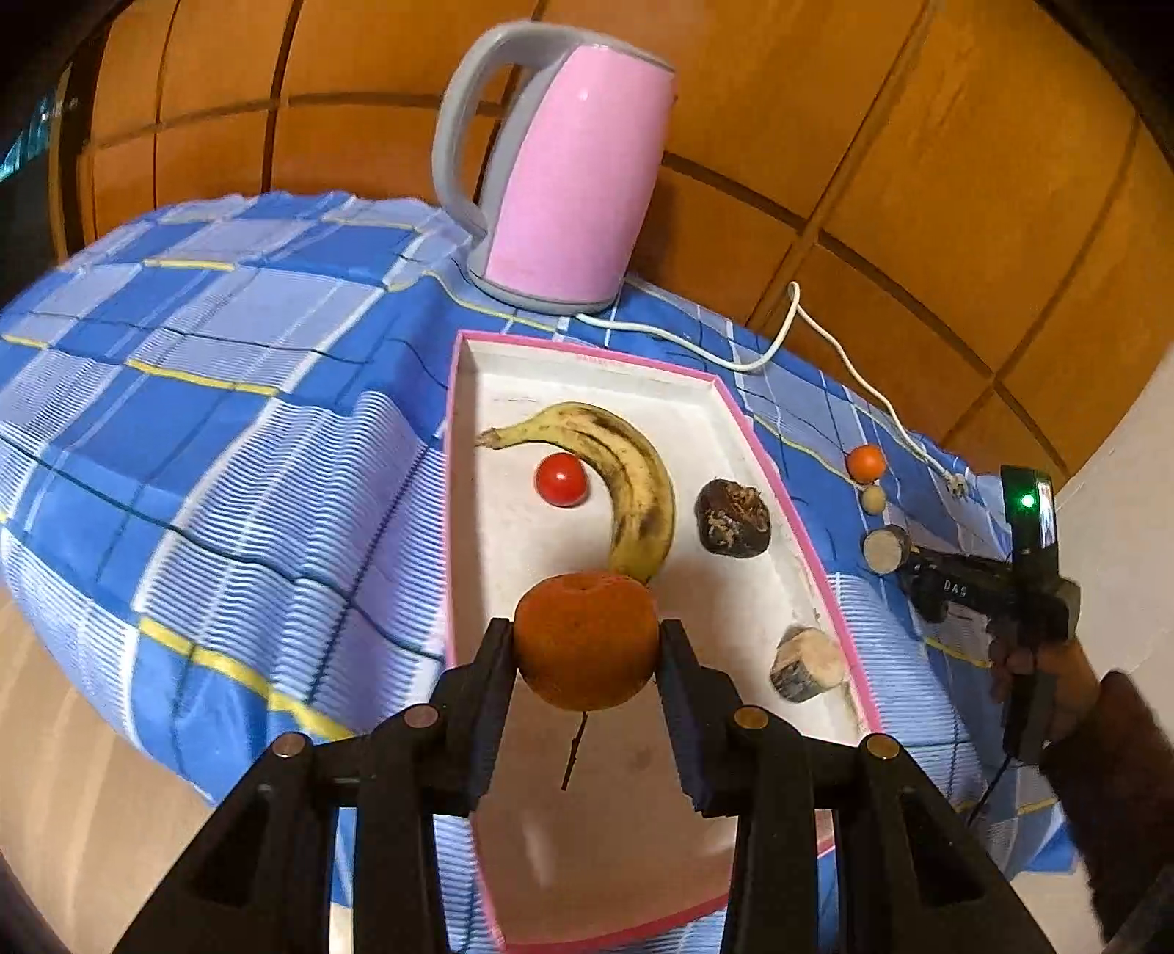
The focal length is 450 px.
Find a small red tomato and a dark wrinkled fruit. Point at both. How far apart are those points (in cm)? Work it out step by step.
Small red tomato: at (562, 479), depth ≈ 21.2 cm
Dark wrinkled fruit: at (732, 518), depth ≈ 22.8 cm
Offset in the image plane ≈ 9.0 cm
Depth offset = 22.8 - 21.2 = 1.6 cm
Total distance = √(offset in the image plane² + depth offset²) = √(9.0² + 1.6²) = 9.1 cm
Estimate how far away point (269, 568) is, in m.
0.154
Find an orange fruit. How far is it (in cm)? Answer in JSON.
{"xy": [585, 639], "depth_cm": 10.3}
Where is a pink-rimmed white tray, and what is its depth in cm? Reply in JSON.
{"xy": [660, 649], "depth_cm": 10.9}
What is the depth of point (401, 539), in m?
0.184
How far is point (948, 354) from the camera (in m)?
0.452
